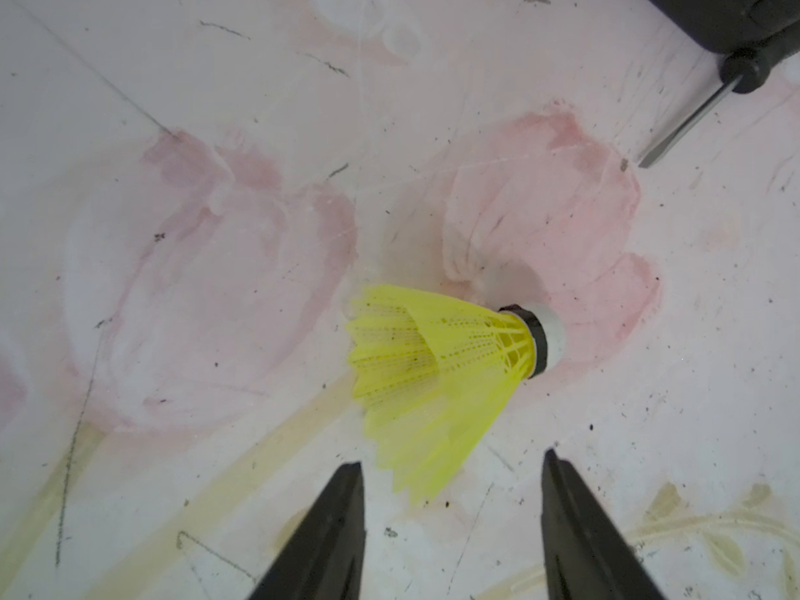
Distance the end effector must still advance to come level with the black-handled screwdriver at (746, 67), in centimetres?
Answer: 17.0cm
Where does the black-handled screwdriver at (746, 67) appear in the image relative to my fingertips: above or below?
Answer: Above
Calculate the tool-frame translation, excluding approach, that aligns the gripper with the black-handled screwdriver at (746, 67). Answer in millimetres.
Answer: Right by 147mm and up by 62mm
